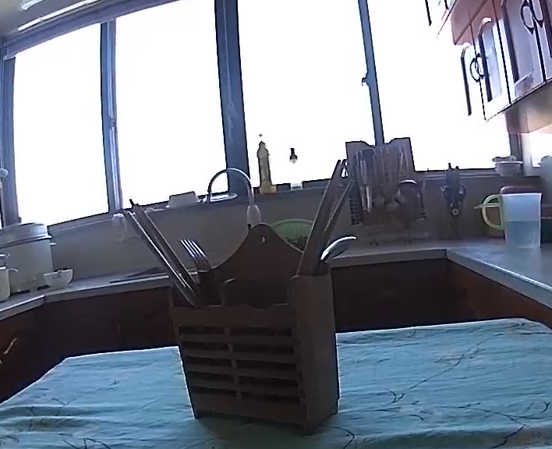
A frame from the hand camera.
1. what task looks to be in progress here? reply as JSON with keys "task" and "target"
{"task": "likely putting utensils into or taking them out of a holder", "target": "wooden utensil holder on the table"}
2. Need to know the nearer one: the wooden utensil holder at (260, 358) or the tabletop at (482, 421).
tabletop
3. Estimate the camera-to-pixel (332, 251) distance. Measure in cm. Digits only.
43.8
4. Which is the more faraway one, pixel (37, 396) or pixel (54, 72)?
pixel (54, 72)
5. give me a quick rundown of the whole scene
It's a kitchen with bright, washed-out windows along the back. A slatted wooden holder with chopsticks, a fork and a spoon stands on a table with a light blue-green patterned cloth. Behind it a counter runs around the room with a curved faucet, a rack of utensils and a clear pitcher, and wooden cabinets hang at the upper right.
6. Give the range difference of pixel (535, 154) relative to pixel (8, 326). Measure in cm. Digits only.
61.9
